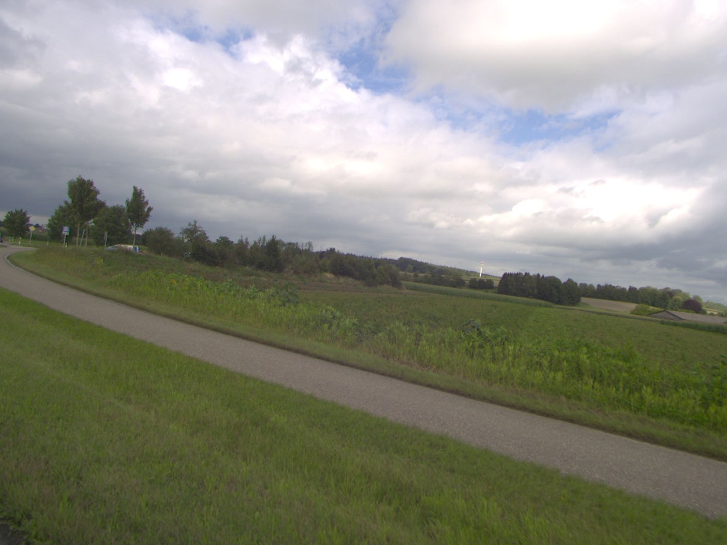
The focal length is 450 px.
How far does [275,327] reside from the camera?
12077mm

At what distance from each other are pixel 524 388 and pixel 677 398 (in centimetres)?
235

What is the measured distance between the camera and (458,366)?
896cm

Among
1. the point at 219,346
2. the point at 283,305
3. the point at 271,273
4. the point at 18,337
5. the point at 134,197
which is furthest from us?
the point at 271,273

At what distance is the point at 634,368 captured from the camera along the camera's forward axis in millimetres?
9060

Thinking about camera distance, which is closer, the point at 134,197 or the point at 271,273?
the point at 134,197

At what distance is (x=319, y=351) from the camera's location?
9323 mm

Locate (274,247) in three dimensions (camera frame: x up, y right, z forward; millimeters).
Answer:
(3947, -14591, 74604)

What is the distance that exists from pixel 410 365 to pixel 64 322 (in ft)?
22.1

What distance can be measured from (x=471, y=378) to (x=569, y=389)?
172 cm

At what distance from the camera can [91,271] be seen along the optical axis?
25.5 metres

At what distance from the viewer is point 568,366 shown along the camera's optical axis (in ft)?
28.7

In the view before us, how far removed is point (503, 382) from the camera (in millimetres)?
8257

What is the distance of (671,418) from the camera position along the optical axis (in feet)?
22.3

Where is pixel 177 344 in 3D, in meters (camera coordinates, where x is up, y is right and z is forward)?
(-1.31, -3.53, 8.62)

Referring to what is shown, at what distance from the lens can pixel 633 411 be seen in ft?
23.2

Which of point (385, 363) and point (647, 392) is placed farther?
point (385, 363)

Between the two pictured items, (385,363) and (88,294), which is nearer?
(385,363)

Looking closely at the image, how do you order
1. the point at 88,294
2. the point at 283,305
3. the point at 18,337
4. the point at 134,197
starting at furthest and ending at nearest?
the point at 134,197
the point at 88,294
the point at 283,305
the point at 18,337

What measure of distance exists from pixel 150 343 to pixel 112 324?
2.70 metres

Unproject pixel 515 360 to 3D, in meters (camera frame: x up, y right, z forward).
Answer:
(-1.86, 3.32, 9.67)

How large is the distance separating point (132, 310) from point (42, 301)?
212 cm

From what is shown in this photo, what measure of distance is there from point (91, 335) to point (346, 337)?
556 centimetres
